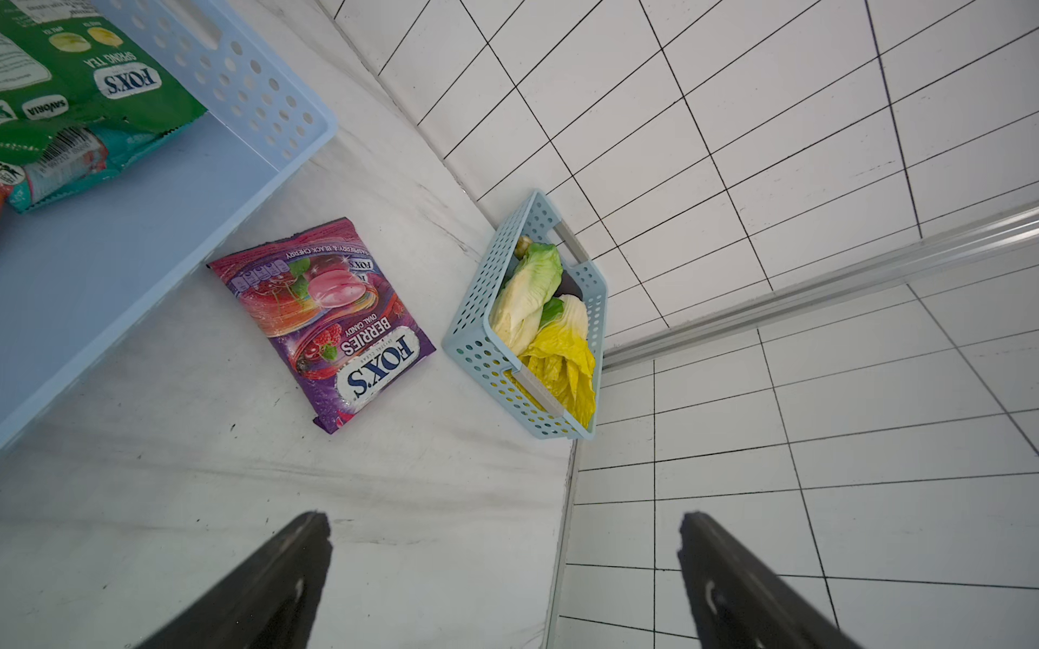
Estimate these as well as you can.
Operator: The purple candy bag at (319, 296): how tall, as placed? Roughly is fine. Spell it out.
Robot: Three centimetres.
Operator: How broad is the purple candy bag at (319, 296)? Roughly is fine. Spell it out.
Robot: Twelve centimetres.
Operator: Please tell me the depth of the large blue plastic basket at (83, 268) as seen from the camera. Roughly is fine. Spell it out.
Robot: Twenty-three centimetres.
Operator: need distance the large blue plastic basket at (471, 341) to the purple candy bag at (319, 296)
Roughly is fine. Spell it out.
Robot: Fifteen centimetres.
